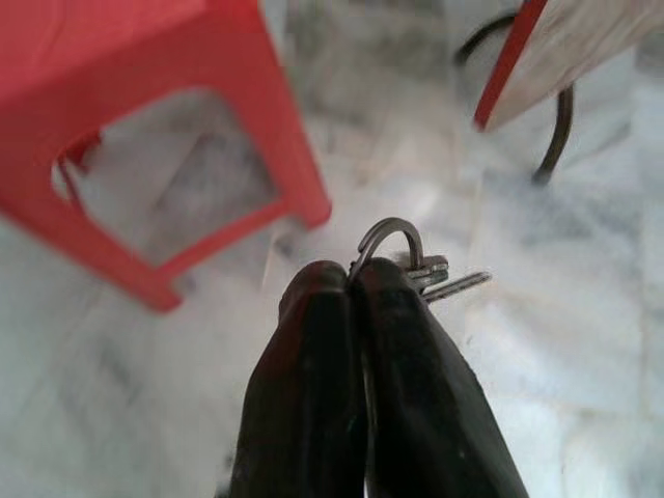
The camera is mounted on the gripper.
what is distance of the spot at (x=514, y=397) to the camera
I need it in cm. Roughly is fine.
60 centimetres
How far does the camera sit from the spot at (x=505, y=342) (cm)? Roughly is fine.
62 centimetres
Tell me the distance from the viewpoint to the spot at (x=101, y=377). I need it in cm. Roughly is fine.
64 centimetres
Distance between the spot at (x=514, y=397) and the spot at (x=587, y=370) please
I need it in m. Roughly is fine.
0.12 metres
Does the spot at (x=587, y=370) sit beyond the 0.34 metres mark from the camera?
yep
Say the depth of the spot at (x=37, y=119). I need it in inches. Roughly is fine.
11 inches
